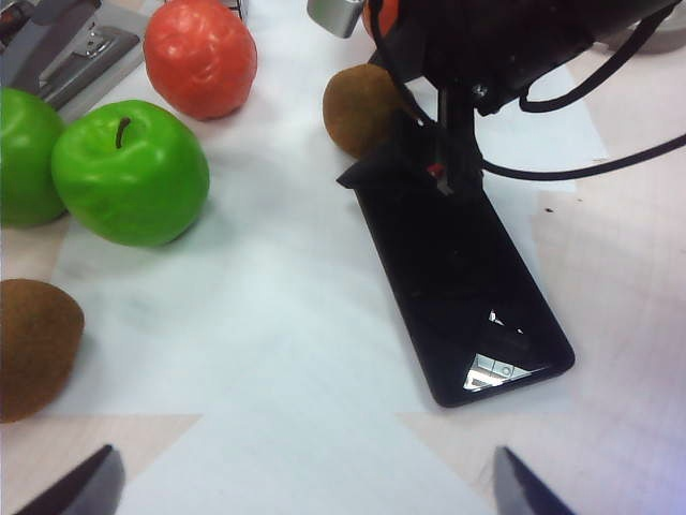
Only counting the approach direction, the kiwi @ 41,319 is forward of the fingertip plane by 12 cm.
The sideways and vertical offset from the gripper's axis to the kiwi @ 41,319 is 14 cm to the left and 6 cm down.
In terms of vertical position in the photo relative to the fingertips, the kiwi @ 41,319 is further up.
